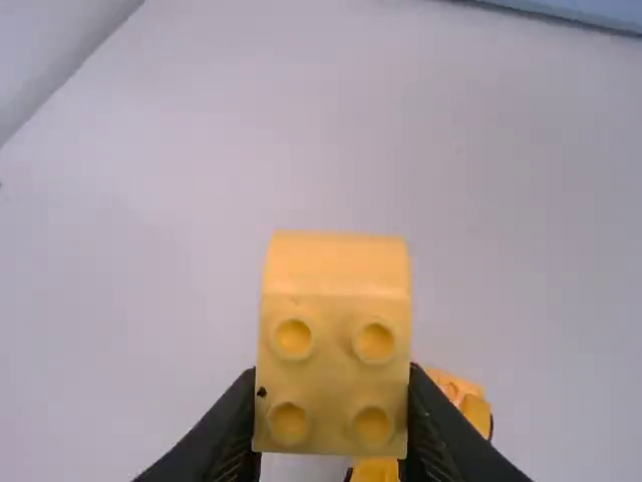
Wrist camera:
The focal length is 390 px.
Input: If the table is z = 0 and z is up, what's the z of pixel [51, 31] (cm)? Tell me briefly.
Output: Its height is 2.3 cm.
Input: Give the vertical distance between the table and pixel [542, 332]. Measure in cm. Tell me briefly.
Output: It's 0.0 cm up.
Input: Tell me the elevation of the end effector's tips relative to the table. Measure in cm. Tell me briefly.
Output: The drop is 13.9 cm.
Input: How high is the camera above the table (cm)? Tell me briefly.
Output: It's 23.9 cm up.
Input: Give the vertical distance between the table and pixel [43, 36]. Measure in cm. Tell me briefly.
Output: It's 2.4 cm up.
